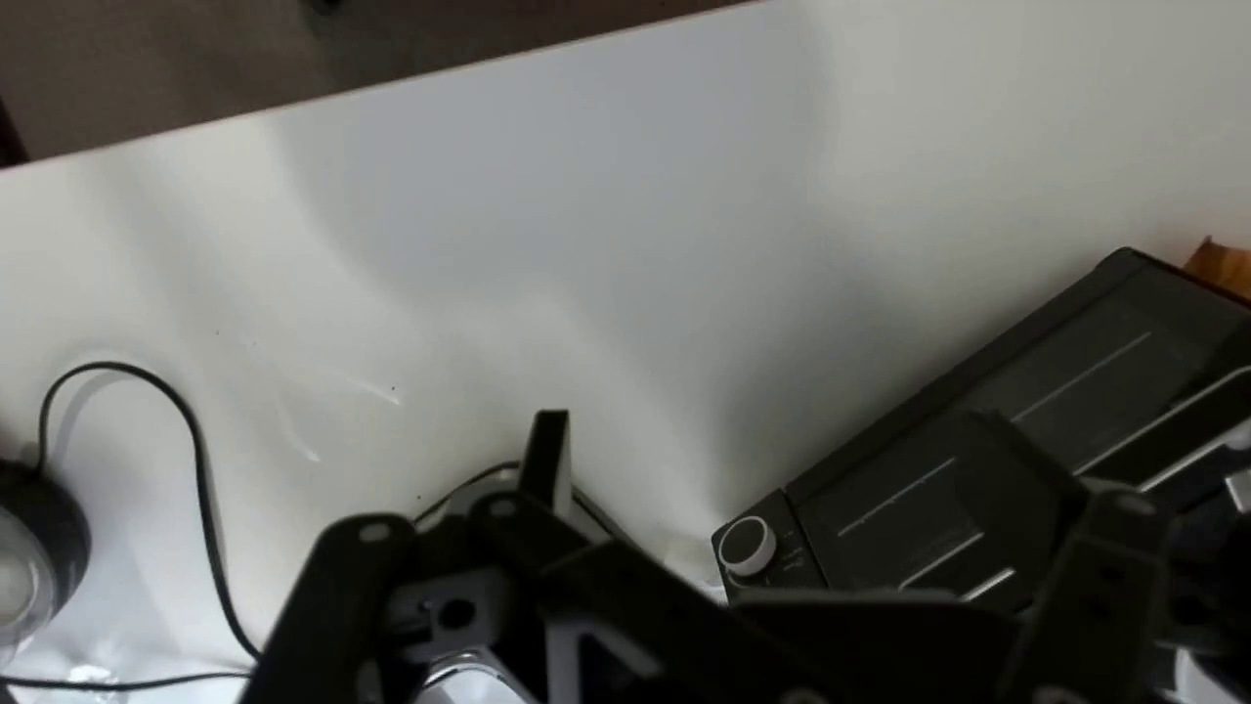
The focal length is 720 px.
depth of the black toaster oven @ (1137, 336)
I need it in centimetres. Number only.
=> 43.9
